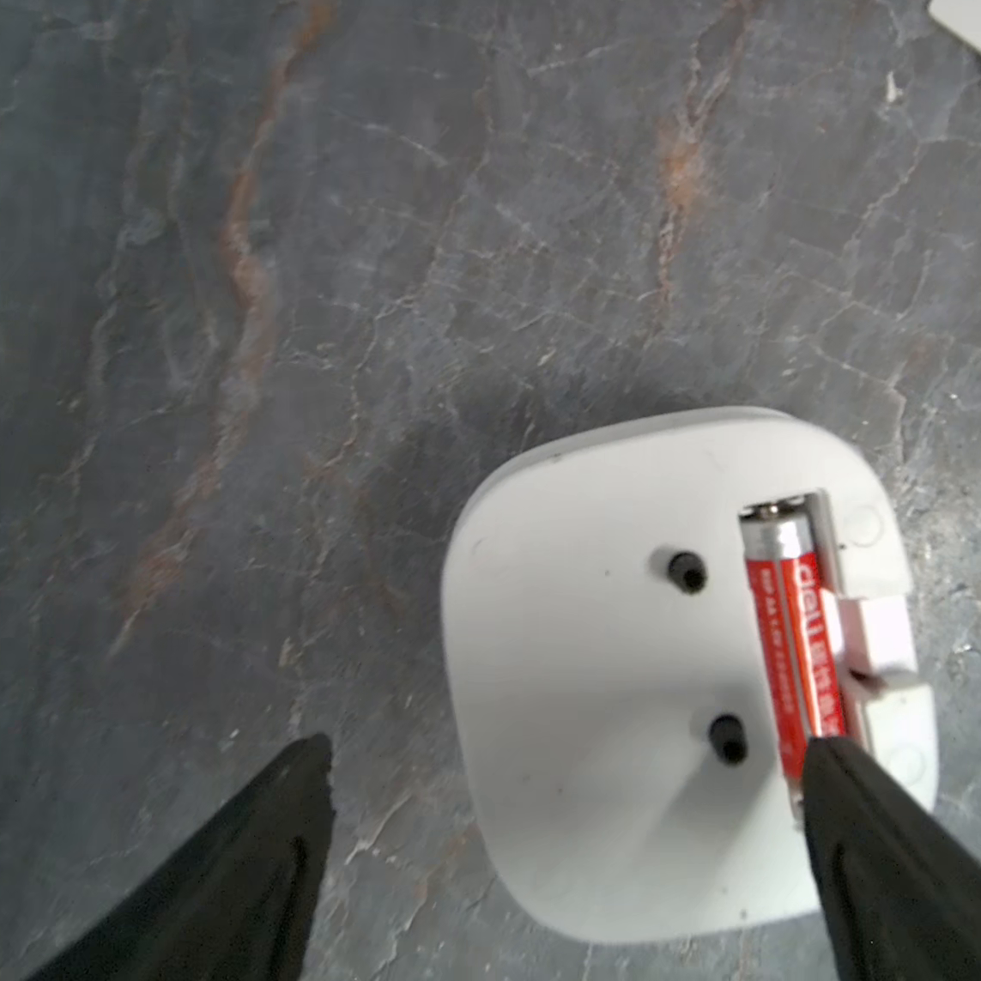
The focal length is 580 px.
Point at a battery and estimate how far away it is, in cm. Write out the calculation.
Pixel: (782, 554)
Endpoints: (763, 653), (830, 641)
Size in the image = sqrt((830 - 763)**2 + (653 - 641)**2) = 68 px
Actual size ~ 1.3 cm
Distance = focal length * actual size / size in the image = 580 * 1.3 / 68 = 11.1 cm
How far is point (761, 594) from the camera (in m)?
0.109
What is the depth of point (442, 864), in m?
0.147
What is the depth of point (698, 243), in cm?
14.4
